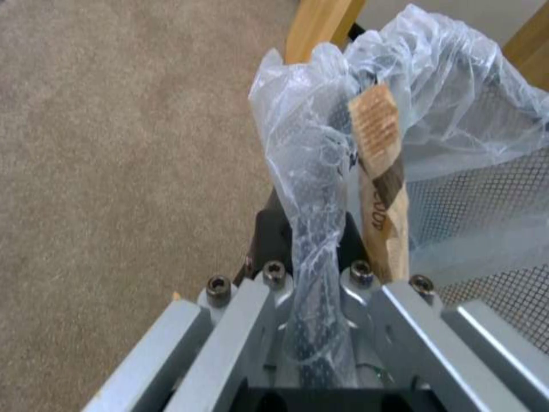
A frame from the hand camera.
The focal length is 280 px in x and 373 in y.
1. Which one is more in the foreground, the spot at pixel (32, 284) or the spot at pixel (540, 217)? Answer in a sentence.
Of the spot at pixel (32, 284) and the spot at pixel (540, 217), nearest the camera position is the spot at pixel (540, 217).
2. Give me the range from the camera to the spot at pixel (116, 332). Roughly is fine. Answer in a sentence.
In camera coordinates, the spot at pixel (116, 332) has a depth of 0.36 m.
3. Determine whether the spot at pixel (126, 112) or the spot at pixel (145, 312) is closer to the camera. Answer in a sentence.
Comparing the spot at pixel (126, 112) with the spot at pixel (145, 312), the nearer to the camera is the spot at pixel (145, 312).
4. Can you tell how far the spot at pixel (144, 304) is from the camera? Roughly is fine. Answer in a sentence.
From the lens, the spot at pixel (144, 304) is about 0.39 m away.
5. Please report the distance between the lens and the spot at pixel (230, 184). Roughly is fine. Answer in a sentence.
The range from the camera to the spot at pixel (230, 184) is 0.54 m.
